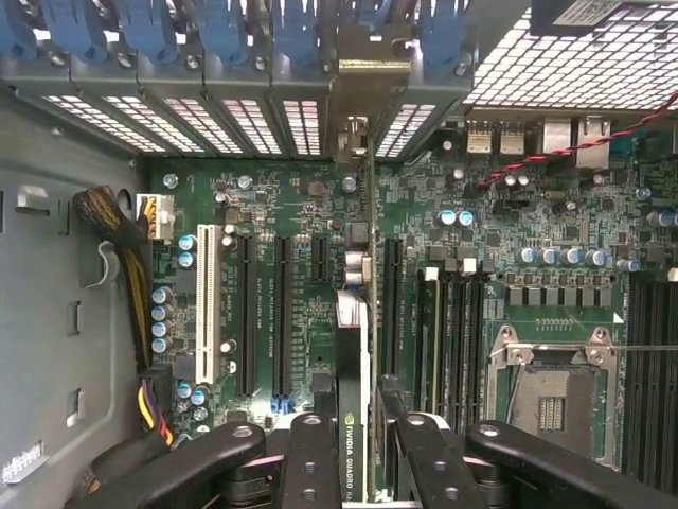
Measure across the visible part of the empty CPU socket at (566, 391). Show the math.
Physical size ≈ 7.7 cm
Endpoints: (486, 387), (615, 395)
Size in the image = √((615 − 486)² + (395 − 387)²) = 129 px
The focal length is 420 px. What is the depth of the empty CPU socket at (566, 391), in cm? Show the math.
Distance from the camera = focal length × physical size / size in the image = 420 × 7.7 / 129 = 25.1 cm
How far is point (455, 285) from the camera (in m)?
0.232
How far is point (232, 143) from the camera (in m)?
0.201
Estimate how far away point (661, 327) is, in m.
0.239
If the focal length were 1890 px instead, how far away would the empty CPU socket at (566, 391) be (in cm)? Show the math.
Distance from the camera = focal length × physical size / size in the image = 1890 × 7.7 / 129 = 112.8 cm
